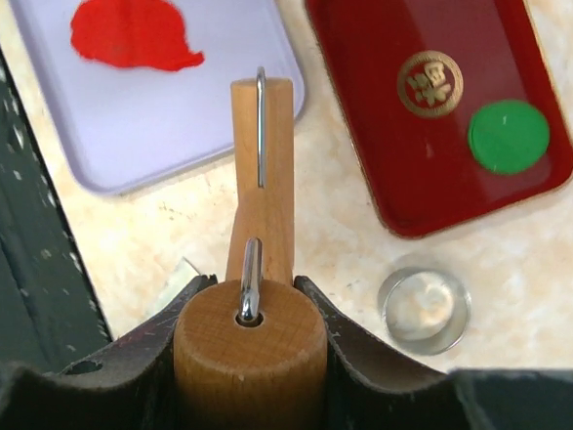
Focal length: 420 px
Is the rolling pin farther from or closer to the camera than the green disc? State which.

Closer

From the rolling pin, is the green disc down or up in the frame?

Up

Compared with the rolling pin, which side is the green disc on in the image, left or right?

Right

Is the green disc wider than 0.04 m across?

Yes

